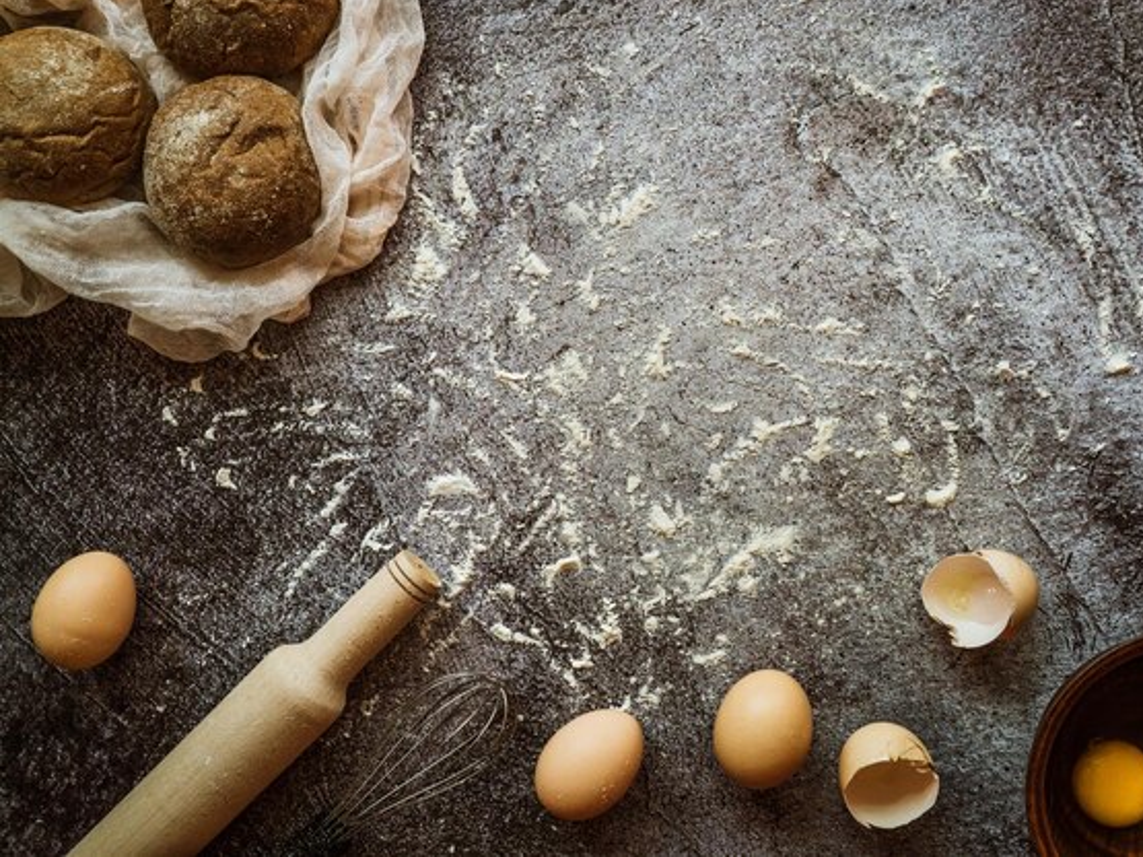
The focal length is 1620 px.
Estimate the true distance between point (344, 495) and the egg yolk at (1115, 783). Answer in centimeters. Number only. 39.5
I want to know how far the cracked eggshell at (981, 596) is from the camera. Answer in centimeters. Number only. 76.6
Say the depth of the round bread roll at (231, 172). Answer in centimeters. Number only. 75.9
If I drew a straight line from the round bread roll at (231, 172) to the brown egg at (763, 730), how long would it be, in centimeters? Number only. 35.9
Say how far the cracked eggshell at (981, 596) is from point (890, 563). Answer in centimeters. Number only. 4.7
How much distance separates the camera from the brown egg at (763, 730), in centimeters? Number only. 74.5
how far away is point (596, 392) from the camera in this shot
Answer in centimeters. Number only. 80.1
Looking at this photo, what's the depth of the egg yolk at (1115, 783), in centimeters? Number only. 74.6
